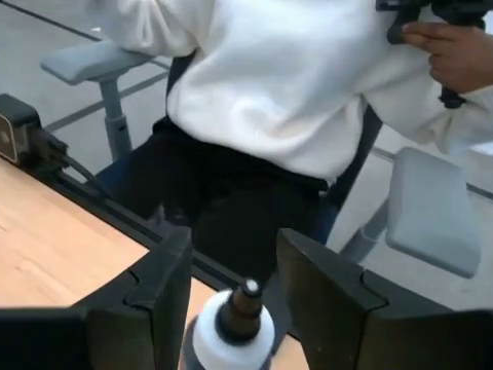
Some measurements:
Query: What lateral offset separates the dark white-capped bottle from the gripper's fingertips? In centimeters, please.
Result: 0.2 cm to the left
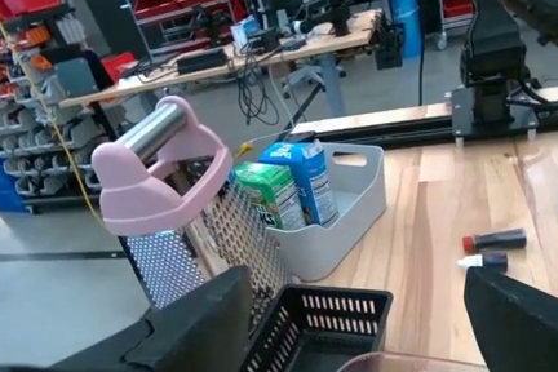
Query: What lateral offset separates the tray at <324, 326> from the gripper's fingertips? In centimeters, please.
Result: 1.0 cm to the left
